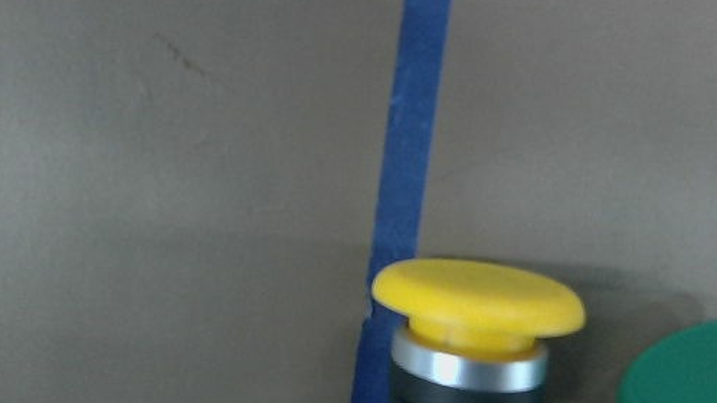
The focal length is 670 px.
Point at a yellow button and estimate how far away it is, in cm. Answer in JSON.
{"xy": [467, 308], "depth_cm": 12.1}
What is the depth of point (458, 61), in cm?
14.7
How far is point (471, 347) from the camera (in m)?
0.122
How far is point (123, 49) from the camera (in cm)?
14.6
